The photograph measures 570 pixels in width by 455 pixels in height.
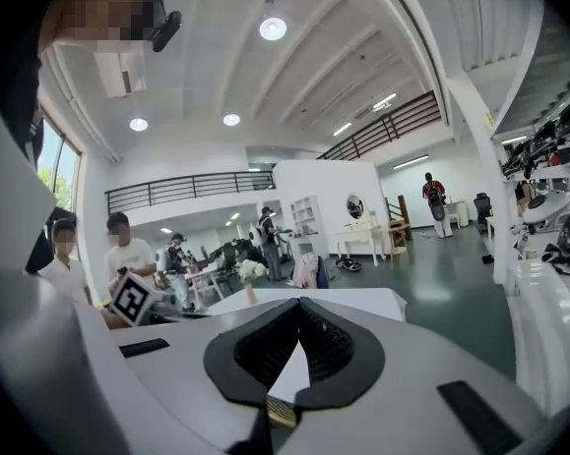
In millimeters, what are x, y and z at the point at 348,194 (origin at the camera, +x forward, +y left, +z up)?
(3263, -1501, 794)

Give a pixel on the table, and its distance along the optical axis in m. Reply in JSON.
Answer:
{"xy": [353, 298], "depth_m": 0.697}

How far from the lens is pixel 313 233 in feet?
13.934

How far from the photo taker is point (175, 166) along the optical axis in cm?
454.6

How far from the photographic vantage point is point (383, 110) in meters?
5.080

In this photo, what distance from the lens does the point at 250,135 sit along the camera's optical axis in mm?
5910

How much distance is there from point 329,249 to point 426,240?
2700 millimetres

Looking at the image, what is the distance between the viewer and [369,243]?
3.044 metres

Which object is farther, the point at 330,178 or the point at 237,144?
the point at 237,144

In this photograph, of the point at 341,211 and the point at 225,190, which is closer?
the point at 341,211

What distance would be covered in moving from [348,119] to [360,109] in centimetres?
90.9

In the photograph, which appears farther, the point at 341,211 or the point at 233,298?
the point at 341,211

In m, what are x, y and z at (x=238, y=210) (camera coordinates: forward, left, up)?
(6.092, 1.939, 0.697)

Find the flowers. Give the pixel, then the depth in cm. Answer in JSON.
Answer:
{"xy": [251, 270], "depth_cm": 85.9}

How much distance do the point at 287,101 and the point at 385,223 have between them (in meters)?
6.296

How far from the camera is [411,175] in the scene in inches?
150.65

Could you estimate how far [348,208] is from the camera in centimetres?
337.7

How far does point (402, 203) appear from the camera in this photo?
339.6 centimetres

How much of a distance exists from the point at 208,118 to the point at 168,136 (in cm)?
176.1
